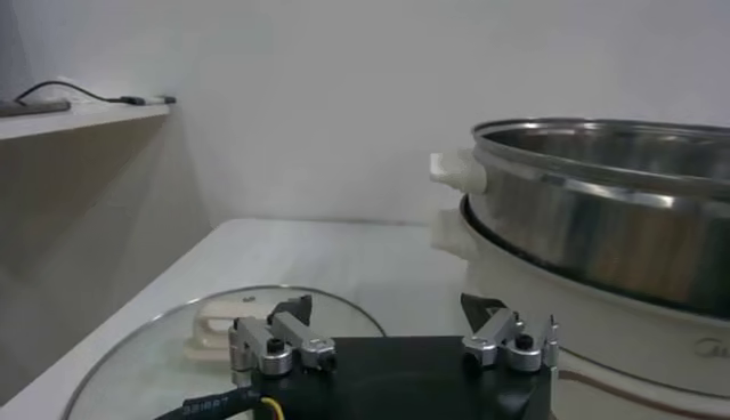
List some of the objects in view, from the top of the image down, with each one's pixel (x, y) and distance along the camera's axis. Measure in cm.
1. stainless steel steamer pot: [639, 210], 20.0 cm
2. white electric cooker: [665, 361], 21.9 cm

